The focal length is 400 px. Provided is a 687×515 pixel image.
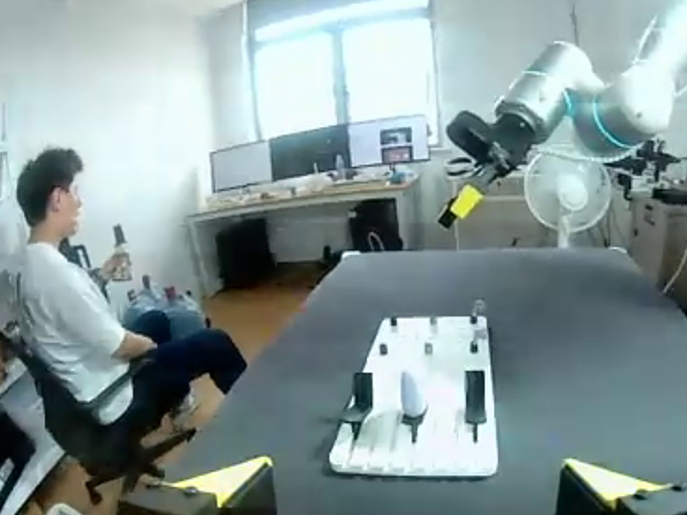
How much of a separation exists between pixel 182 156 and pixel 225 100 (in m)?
0.713

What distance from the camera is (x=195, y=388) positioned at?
1.884 m

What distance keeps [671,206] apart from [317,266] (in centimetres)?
268.0

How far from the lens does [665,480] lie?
0.211 meters

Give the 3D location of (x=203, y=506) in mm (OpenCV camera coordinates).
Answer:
(-31, 49, 66)

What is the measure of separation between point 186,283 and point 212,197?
74.7cm

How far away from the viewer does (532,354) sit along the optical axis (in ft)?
1.469

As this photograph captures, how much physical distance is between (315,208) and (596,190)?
2358mm

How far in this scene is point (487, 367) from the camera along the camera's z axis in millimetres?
431

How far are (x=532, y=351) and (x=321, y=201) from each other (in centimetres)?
207.0

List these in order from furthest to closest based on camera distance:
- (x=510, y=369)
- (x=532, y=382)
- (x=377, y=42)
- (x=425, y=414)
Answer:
(x=377, y=42) → (x=510, y=369) → (x=532, y=382) → (x=425, y=414)

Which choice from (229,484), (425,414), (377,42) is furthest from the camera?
(377,42)

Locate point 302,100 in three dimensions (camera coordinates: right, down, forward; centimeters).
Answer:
(-39.2, -135.7, 321.0)

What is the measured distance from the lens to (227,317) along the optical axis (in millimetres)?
2676

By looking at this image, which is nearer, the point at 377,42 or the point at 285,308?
the point at 285,308

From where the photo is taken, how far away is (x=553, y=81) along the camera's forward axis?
19.26 inches

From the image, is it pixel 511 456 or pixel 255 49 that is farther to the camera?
pixel 255 49

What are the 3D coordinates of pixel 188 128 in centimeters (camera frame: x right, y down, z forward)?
(-129.7, -108.4, 295.7)

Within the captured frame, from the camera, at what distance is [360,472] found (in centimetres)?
32.2

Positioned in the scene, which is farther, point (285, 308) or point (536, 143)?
point (285, 308)

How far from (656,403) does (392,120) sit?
2587 millimetres

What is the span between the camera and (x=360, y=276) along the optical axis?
2.720 feet

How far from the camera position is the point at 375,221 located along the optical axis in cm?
260.3
